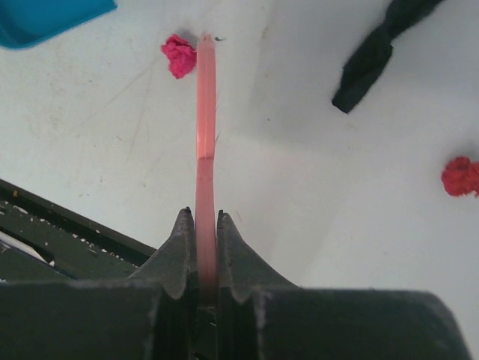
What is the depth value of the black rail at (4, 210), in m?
~0.452 m
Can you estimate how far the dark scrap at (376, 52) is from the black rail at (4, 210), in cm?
~49.6 cm
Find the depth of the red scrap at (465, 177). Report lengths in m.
~0.273 m
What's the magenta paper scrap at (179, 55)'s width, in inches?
~1.5 in
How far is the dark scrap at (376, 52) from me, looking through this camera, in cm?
~28.6 cm
